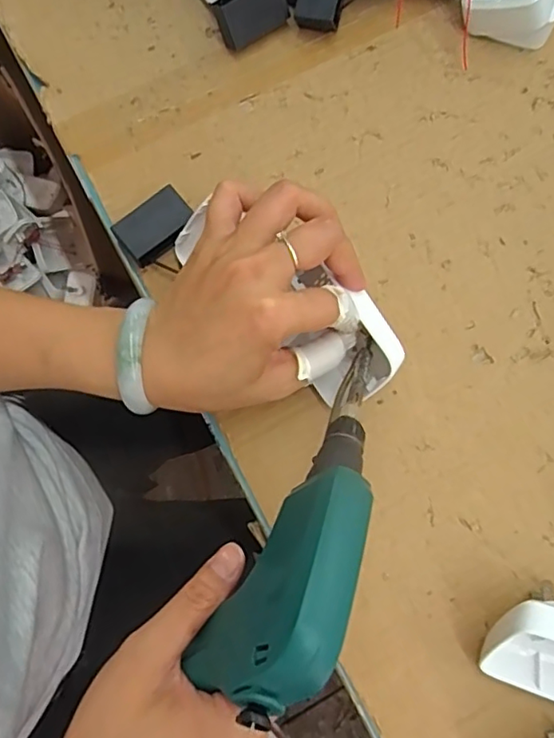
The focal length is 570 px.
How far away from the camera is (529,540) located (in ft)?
1.108

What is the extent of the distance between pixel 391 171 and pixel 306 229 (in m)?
0.145

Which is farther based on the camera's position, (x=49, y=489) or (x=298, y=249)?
(x=49, y=489)

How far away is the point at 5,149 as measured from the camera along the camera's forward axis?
0.958 metres

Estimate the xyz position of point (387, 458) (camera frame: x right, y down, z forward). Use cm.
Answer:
(6.7, 5.4, 34.4)

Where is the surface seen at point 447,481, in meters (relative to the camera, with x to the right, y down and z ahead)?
(0.103, 0.067, 0.344)

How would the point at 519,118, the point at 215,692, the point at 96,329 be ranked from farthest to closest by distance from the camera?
the point at 519,118 → the point at 96,329 → the point at 215,692

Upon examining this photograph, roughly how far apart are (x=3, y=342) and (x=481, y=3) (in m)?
0.374

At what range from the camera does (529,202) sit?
37.9cm

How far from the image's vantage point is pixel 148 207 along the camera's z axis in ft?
1.184

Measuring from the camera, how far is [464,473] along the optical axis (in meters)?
0.345

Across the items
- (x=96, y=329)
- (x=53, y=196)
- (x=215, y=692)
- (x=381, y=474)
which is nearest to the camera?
(x=215, y=692)

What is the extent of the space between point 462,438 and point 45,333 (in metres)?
0.251

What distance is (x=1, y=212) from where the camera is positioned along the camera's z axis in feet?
2.829

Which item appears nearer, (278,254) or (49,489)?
(278,254)

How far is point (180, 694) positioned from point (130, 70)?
389 millimetres

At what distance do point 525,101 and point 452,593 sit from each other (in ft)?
1.089

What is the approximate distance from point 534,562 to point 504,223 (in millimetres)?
214

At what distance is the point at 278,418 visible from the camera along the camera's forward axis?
0.352 meters

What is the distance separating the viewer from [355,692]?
323mm

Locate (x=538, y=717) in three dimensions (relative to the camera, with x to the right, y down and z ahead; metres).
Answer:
(0.144, 0.192, 0.319)

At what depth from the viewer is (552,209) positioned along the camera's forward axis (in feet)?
1.240

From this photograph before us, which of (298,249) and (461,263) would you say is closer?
(298,249)
